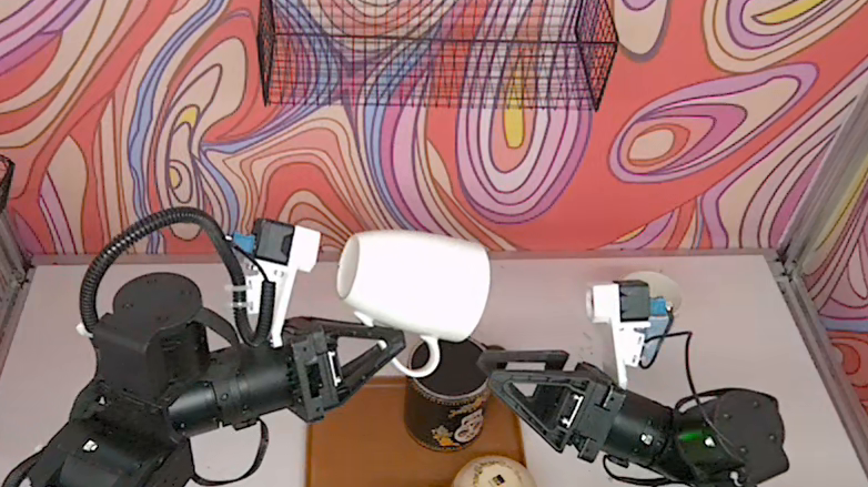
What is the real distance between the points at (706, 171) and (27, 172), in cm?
96.3
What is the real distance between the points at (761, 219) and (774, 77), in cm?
25.7
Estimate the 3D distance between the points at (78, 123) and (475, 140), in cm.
53.7
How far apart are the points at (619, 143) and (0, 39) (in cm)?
81.4
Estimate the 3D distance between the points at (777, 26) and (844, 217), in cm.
32.2
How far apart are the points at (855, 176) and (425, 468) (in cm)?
72.4
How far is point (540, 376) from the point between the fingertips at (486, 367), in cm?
5.8
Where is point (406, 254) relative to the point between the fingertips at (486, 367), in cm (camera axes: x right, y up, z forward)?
-7.0, 9.0, -5.8
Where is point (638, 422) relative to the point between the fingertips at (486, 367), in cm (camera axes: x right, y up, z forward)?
12.1, -4.4, -2.0
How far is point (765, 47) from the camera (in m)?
1.015
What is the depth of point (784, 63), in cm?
103.0
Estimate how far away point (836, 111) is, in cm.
108.4
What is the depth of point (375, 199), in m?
1.197
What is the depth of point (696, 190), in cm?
118.4
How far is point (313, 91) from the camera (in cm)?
106.1
